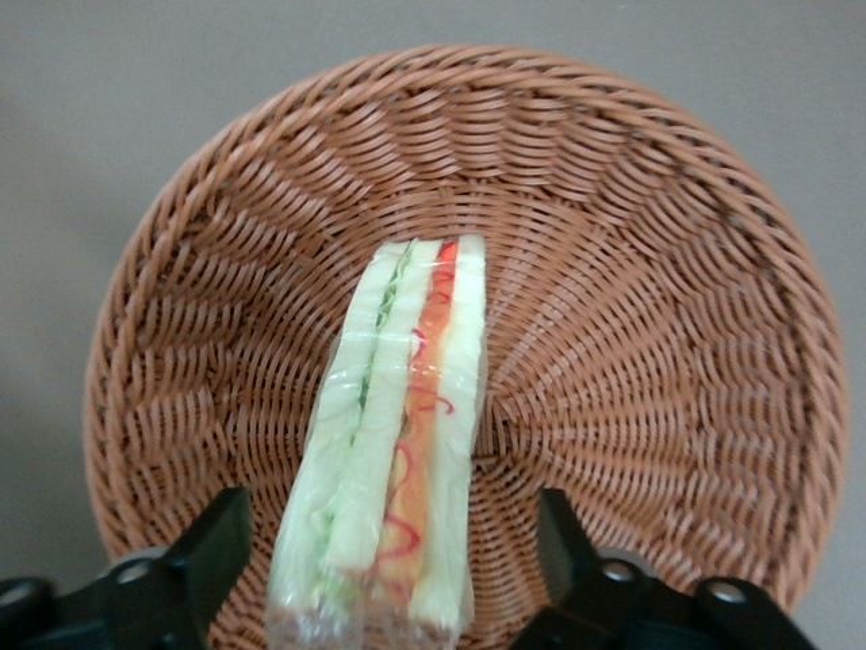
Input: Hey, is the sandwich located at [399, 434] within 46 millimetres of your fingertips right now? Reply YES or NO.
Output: YES
